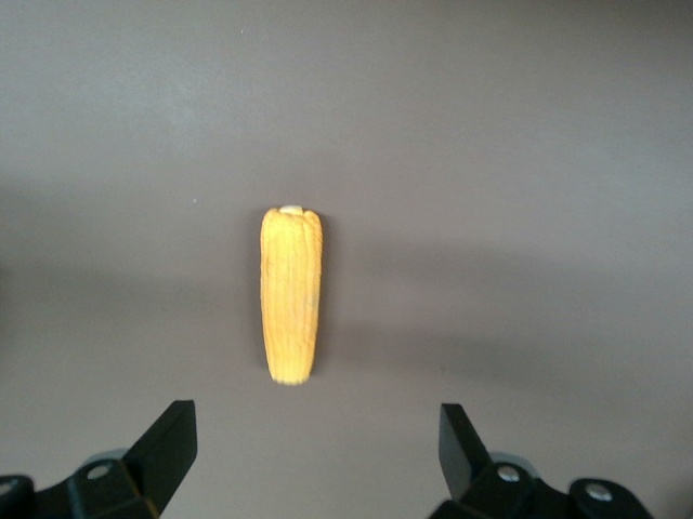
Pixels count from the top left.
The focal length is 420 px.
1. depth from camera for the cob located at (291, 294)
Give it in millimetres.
Around 347 millimetres
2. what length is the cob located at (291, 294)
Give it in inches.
Around 6.2 inches
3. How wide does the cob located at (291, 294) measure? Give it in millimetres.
Around 50 millimetres
